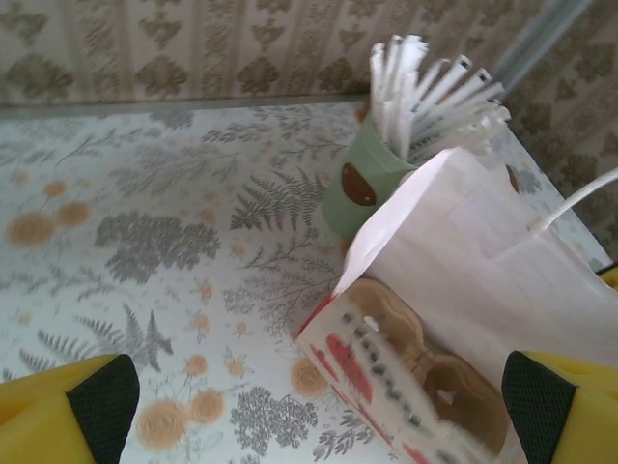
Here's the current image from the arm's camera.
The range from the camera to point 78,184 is 16.8 inches.
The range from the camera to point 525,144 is 32.6 inches.
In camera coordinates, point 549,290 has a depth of 9.1 inches.
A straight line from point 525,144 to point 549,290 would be 28.4 inches long.
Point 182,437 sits 13.2 inches from the camera.
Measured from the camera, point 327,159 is 22.3 inches away.
